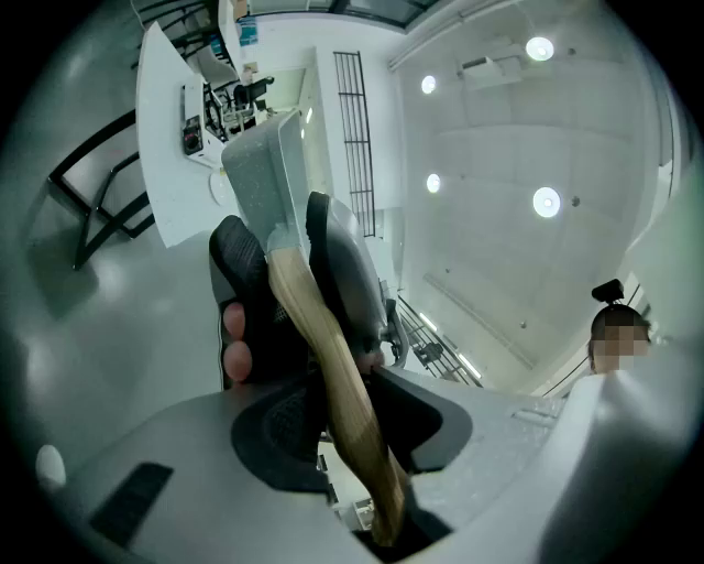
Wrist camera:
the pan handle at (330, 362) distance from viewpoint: 78 mm
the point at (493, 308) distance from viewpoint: 3781 mm
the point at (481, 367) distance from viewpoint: 4107 mm
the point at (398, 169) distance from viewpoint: 4875 mm
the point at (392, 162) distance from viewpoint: 4681 mm
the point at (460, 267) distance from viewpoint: 4555 mm
